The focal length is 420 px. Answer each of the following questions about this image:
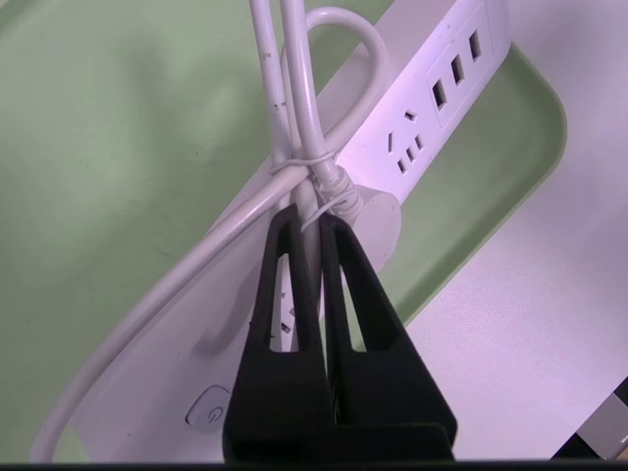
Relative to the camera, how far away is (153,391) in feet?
0.531

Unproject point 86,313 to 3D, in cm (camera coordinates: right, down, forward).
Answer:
(-12.4, 4.3, 21.8)

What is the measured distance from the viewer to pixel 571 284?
27.8 centimetres

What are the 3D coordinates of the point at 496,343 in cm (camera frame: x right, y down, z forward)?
(11.1, 6.7, 26.9)

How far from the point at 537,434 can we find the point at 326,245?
8.73 inches

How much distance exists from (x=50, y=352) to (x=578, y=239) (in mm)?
319

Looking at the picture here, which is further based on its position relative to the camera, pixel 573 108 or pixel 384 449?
pixel 573 108

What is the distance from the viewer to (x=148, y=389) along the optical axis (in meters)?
0.162

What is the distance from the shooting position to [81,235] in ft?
0.708

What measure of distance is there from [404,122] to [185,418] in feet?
0.532

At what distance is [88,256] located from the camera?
21.7 centimetres

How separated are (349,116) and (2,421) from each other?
0.785 ft

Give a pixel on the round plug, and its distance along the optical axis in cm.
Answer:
(381,223), 18.8 cm

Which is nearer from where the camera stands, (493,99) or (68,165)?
(68,165)

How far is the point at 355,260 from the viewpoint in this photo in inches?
5.82

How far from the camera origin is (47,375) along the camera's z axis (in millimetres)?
215

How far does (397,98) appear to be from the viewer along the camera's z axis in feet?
0.628

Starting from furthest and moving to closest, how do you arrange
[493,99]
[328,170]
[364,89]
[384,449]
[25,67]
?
[493,99]
[25,67]
[364,89]
[328,170]
[384,449]
